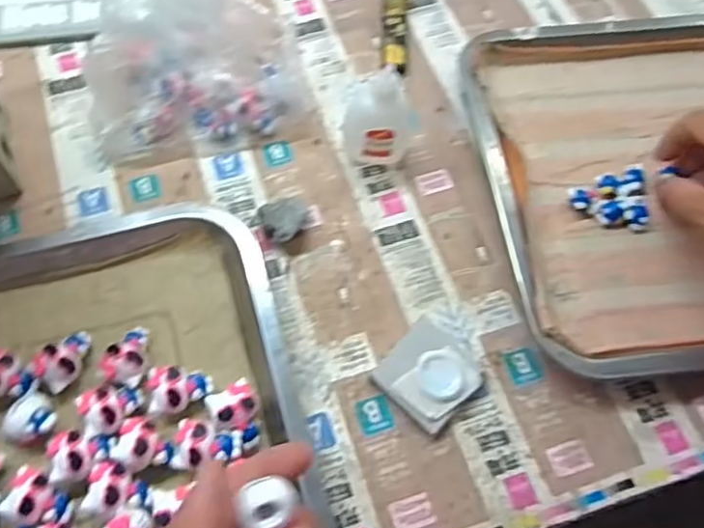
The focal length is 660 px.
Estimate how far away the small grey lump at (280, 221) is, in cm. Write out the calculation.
Edge pixels: (256, 221), (311, 221)
Real size ≈ 3.7 cm
Apparent size = 311 - 256 = 55 px
Depth = focal length * real size / apparent size = 660 * 3.7 / 55 = 44.4 cm
